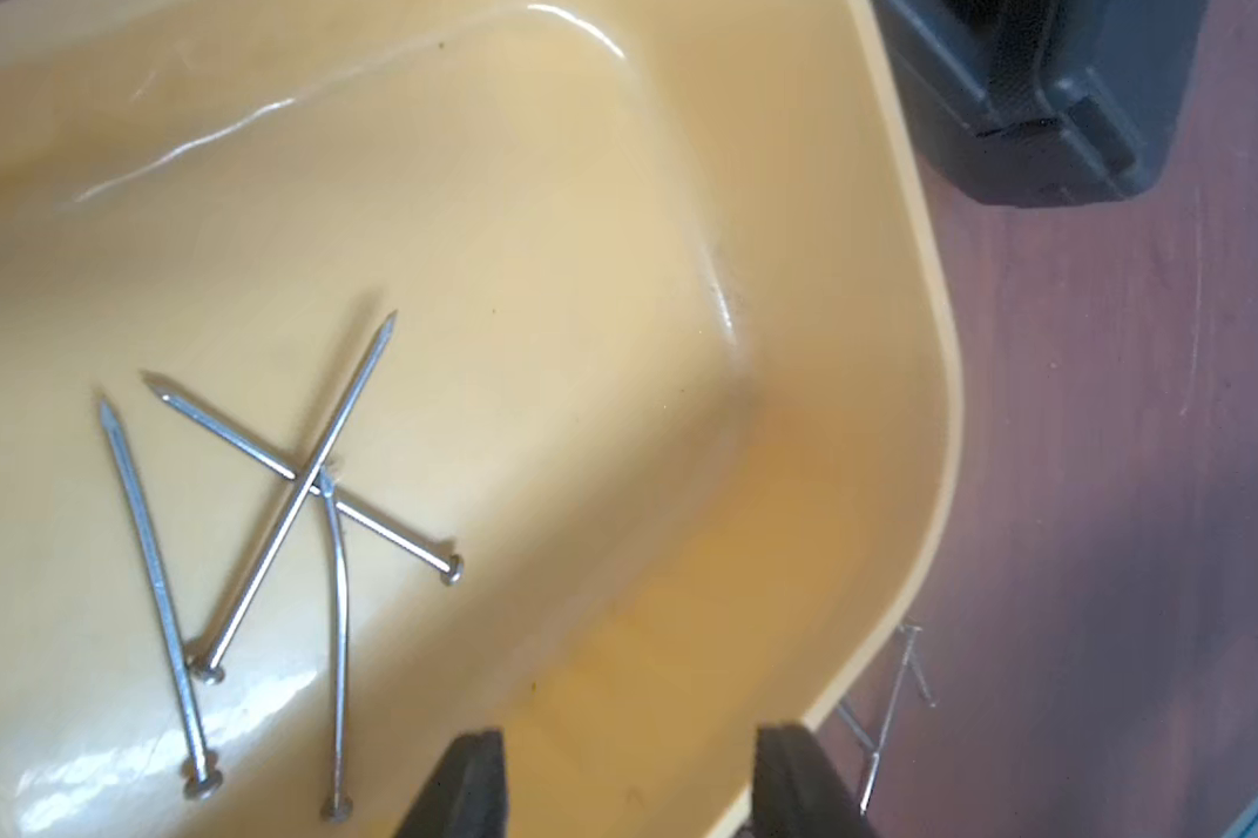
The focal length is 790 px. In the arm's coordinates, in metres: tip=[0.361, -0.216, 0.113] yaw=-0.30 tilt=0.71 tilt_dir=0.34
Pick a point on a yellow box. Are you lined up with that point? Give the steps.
Yellow box: pixel (807, 194)
Where the gripper would land if lowered vertically: (389, 527)
Offset right in the image ≈ 0.085 m
Offset up in the image ≈ 0.069 m
Image right, in the arm's axes = (cos(yaw), sin(yaw)) = (cos(-0.30), sin(-0.30)) = (0.955, -0.296)
Image up, in the arm's axes = (-sin(yaw), cos(yaw)) = (0.296, 0.955)
Move = offset right · image right + offset up · image up = 0.085 · (0.955, -0.296) + 0.069 · (0.296, 0.955) = (0.102, 0.041) m
Target = tip + move = (0.361, -0.216) + (0.102, 0.041) = (0.463, -0.175) m
Distance to move = √(0.102² + 0.041²) = 0.110 m
Lined up (within 0.02 m)? 0.110 ≥ 0.02, so no
